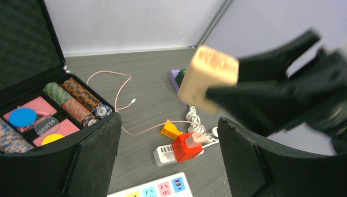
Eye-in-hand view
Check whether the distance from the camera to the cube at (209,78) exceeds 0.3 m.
No.
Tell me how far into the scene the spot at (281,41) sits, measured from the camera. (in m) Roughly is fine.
0.72 m.
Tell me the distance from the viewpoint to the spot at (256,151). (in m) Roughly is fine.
0.08 m.
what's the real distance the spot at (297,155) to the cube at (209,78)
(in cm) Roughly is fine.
13 cm.
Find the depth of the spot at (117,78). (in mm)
634 mm.
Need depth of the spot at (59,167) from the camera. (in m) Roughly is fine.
0.07 m.
